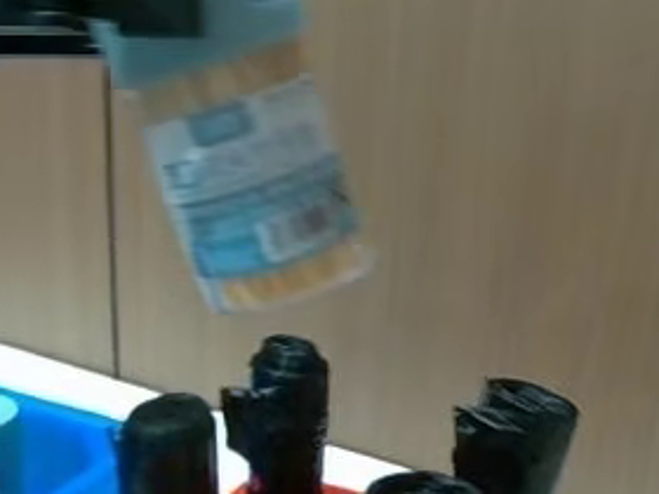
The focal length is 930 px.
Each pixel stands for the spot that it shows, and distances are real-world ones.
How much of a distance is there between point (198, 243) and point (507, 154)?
1.253 ft

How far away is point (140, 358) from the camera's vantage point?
0.758m

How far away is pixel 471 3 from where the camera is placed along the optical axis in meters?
0.571

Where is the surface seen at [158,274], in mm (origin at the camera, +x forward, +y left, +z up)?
(728, 128, -22)

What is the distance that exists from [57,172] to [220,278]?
551mm

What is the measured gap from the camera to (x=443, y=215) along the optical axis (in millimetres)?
610

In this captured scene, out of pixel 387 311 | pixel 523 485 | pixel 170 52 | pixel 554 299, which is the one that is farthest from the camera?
pixel 387 311

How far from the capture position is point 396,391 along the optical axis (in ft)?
2.159

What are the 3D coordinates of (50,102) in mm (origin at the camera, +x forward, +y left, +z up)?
(736, 205, 105)

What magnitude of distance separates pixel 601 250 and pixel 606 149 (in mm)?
63

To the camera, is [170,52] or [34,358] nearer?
[170,52]

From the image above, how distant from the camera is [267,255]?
227mm

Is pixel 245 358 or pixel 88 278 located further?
pixel 88 278

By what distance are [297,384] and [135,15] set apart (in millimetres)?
271

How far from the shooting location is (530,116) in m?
0.568

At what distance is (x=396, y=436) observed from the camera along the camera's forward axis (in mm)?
668

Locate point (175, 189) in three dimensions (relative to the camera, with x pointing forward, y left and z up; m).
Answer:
(0.229, 0.036, 0.013)

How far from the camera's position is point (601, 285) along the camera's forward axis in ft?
1.874

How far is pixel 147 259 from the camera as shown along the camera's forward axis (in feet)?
2.395

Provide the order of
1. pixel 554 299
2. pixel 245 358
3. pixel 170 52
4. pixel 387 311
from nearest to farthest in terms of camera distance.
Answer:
pixel 170 52
pixel 554 299
pixel 387 311
pixel 245 358

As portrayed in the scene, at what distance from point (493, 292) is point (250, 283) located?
1.305ft

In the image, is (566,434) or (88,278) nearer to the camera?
(566,434)

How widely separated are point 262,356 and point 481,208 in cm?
20.6
